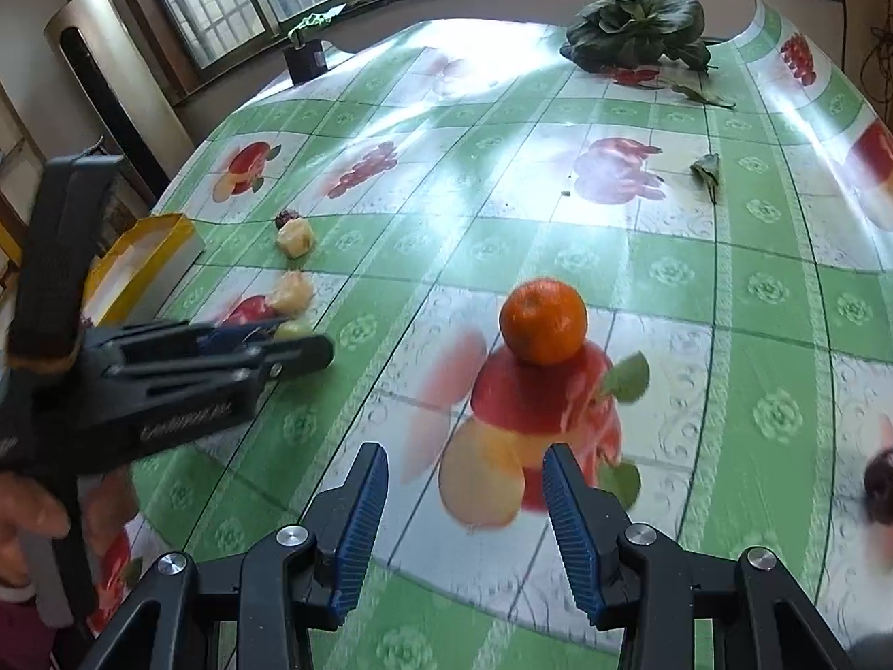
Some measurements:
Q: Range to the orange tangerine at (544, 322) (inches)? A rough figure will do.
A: 6 in
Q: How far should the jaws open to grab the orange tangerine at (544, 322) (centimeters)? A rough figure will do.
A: 4 cm
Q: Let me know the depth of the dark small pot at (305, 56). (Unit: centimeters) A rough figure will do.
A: 46 cm
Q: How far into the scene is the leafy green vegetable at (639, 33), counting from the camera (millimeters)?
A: 313 mm
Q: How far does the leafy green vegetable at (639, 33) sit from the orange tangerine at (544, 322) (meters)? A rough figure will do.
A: 0.39 m
